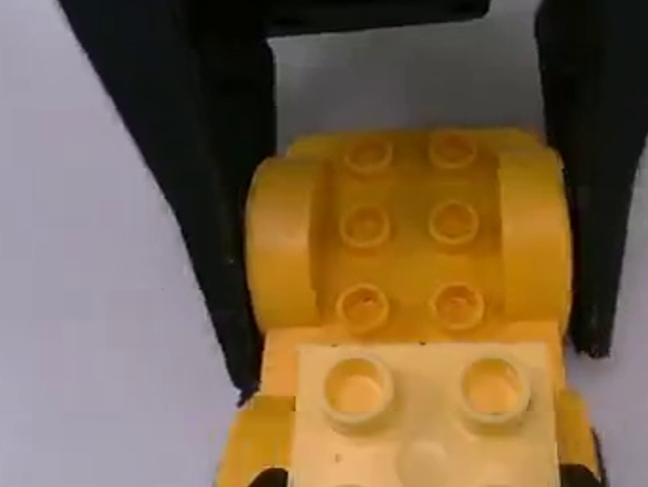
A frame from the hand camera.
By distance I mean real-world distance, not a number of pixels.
**How far is the spot at pixel column 16, row 470 from the spot at pixel column 230, row 355? No need to be exact. Tell me briefly.**
approx 5 cm

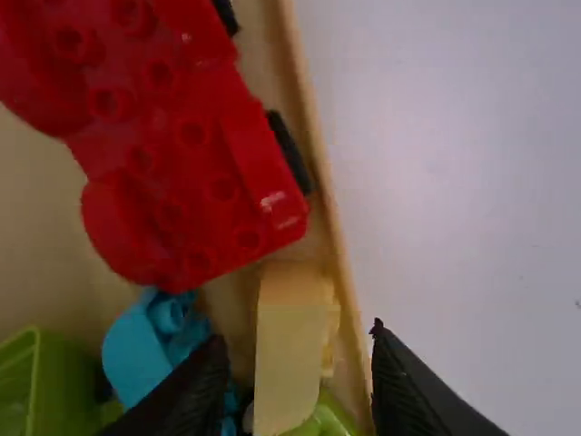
**How far is the spot at pixel column 160, row 392 from the spot at pixel column 54, row 366? No need to be exact. Tell me briefly.**
approx 7 cm

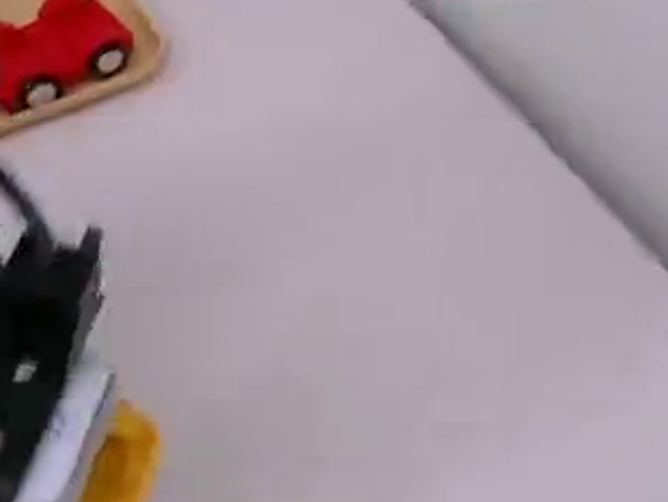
**How far is the spot at pixel column 404, row 440 from the spot at pixel column 606, row 444? No need to be exact. Tell me briefly.**
approx 11 cm

